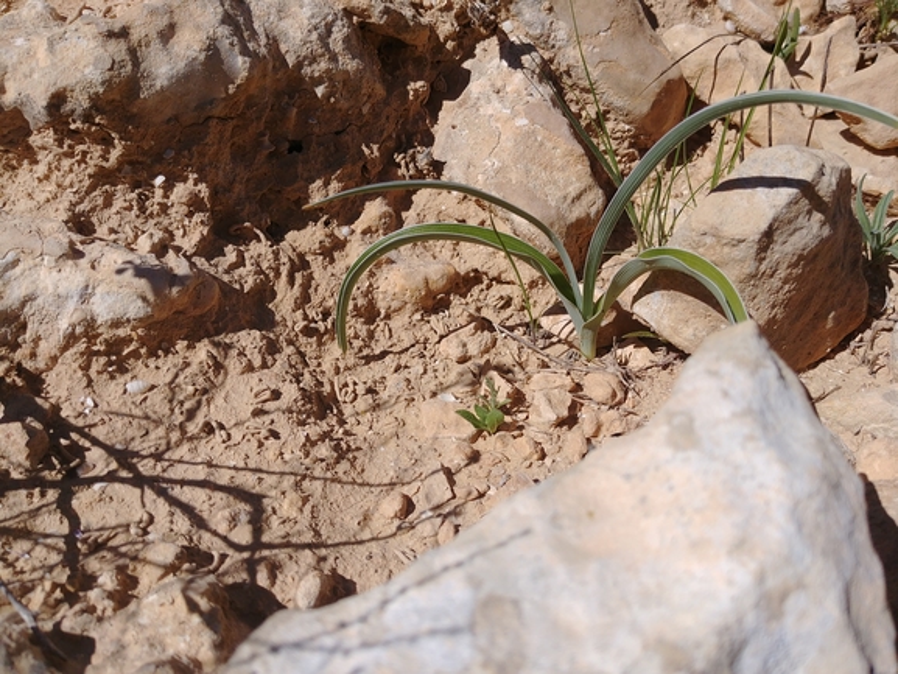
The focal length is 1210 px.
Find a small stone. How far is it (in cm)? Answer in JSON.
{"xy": [417, 284], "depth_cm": 66.8}
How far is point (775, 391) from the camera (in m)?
0.466
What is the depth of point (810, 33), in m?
0.781
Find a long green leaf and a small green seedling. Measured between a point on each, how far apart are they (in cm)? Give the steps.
Long green leaf: pixel (470, 193), depth ≈ 61.4 cm
Small green seedling: pixel (486, 411), depth ≈ 61.7 cm
Gap in the image plane ≈ 11.1 cm
Depth gap = 61.7 − 61.4 = 0.3 cm
Distance = √(gap in the image plane² + depth gap²) = √(11.1² + 0.3²) = 11.1 cm
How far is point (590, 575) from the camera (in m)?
0.433
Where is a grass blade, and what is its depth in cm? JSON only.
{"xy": [666, 263], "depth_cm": 60.3}
